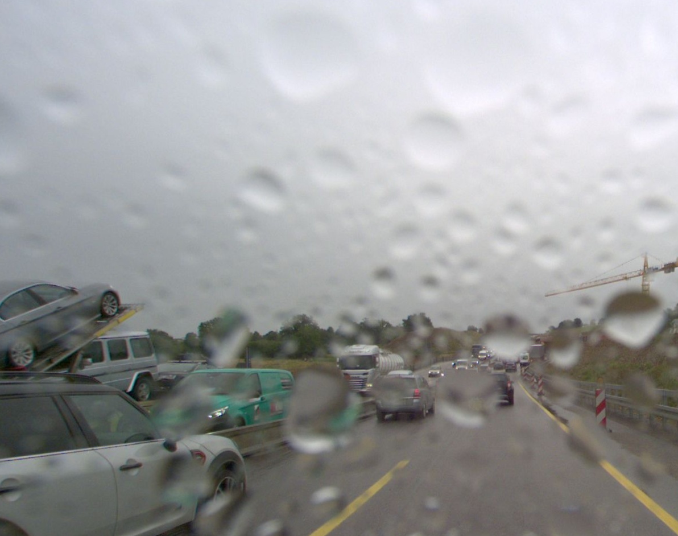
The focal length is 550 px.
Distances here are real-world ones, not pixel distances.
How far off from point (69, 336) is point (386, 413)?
9.00 meters

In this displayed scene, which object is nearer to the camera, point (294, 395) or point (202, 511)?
point (202, 511)

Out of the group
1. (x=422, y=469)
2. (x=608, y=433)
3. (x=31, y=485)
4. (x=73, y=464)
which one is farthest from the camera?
(x=608, y=433)

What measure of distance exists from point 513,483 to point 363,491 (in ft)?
6.89

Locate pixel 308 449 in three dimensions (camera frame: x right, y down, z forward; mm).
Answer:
(-632, 3903, 12320)

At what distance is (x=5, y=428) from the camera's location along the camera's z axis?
3.79 meters

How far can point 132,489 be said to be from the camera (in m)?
4.47

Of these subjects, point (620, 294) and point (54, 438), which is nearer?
point (54, 438)

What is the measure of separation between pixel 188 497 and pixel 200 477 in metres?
0.18

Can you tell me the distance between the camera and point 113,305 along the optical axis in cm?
1597

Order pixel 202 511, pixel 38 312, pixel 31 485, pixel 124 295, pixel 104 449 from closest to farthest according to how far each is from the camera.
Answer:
pixel 31 485 → pixel 104 449 → pixel 202 511 → pixel 38 312 → pixel 124 295

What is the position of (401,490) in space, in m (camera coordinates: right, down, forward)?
(0.81, 2.93, 7.20)

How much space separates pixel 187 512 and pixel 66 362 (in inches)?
437

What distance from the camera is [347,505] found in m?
6.45

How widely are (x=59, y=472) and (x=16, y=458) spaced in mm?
225

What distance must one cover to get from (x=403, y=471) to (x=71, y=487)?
570 cm

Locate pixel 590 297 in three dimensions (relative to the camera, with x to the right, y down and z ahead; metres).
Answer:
(6.69, 0.61, 13.82)

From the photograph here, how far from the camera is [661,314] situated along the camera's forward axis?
12.8 metres

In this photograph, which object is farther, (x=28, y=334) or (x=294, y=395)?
(x=294, y=395)

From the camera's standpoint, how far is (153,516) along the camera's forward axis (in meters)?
4.72

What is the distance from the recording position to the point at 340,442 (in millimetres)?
13391

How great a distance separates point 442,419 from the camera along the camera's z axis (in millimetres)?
18465

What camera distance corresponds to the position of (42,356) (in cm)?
1353
